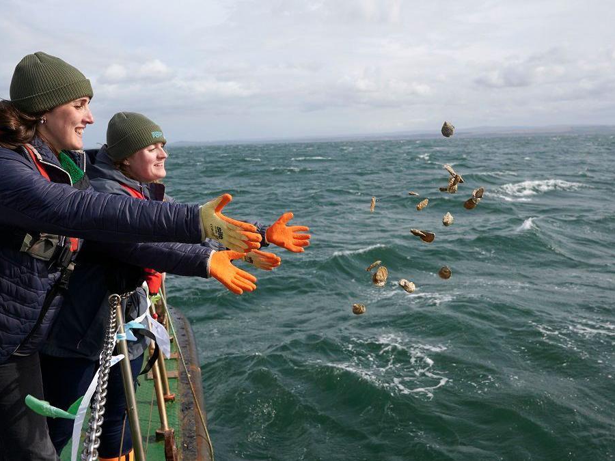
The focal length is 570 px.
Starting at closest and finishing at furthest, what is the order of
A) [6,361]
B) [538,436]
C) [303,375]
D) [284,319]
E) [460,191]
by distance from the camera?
[6,361] < [538,436] < [303,375] < [284,319] < [460,191]

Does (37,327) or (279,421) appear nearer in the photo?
(37,327)

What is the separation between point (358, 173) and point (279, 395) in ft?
102

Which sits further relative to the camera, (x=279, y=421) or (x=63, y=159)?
(x=279, y=421)

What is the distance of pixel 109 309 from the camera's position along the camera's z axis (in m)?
2.26

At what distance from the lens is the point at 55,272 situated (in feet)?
6.44

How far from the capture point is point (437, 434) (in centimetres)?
626

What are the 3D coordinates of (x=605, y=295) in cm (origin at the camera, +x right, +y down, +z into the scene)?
(542, 118, 1078)

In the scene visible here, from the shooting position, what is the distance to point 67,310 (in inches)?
86.3

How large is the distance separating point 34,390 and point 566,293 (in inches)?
419

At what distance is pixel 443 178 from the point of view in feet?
96.1

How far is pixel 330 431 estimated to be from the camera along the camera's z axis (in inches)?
248

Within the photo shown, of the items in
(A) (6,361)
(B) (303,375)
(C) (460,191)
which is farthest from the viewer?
(C) (460,191)

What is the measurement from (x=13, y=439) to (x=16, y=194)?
980 millimetres

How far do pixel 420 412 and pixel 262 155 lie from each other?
6796 cm

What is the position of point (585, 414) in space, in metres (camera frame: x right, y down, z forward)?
(3.10, 2.06, 6.61)

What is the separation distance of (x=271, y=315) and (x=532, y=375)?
4.38 m

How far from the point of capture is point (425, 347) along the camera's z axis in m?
8.57

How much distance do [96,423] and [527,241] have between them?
1482 centimetres

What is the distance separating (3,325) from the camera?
1840mm

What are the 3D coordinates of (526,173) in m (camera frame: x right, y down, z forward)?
(13.45, -3.53, 36.17)

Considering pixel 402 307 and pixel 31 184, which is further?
pixel 402 307

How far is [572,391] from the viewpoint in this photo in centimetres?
714
